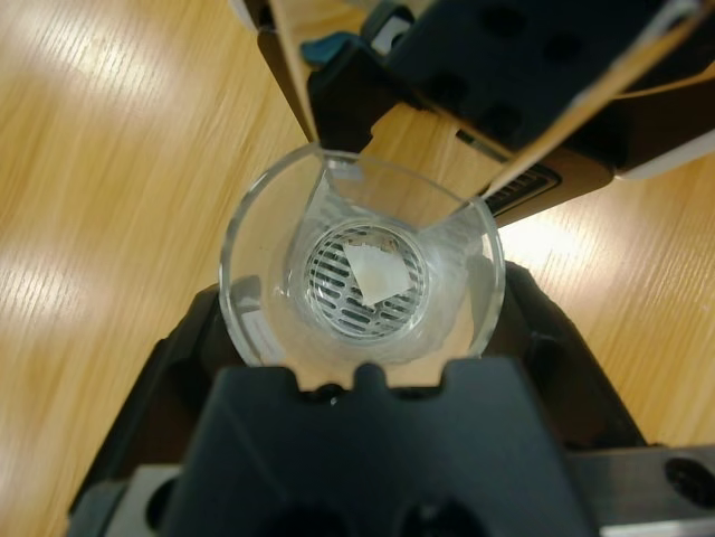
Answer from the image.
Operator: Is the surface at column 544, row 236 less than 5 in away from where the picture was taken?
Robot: nope
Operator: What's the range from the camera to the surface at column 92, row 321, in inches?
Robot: 7.6 in
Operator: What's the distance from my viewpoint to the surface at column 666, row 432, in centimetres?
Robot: 18.8 cm
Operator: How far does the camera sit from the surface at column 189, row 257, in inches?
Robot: 7.6 in
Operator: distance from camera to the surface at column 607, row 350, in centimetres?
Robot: 18.9 cm
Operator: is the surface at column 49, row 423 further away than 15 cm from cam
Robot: yep
